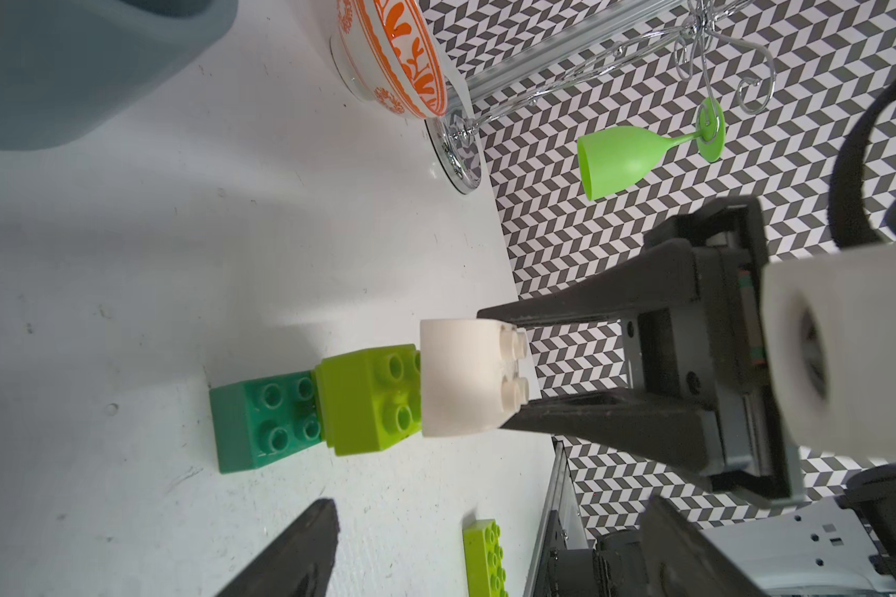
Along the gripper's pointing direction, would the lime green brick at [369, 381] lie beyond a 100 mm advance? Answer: no
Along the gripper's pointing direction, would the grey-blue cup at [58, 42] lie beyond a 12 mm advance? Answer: yes
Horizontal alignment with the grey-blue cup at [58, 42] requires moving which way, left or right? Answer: left
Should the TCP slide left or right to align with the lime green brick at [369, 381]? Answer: left
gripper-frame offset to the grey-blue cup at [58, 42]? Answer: left by 85 mm, up by 100 mm, forward by 25 mm
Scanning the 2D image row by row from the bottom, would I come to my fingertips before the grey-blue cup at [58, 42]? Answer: yes
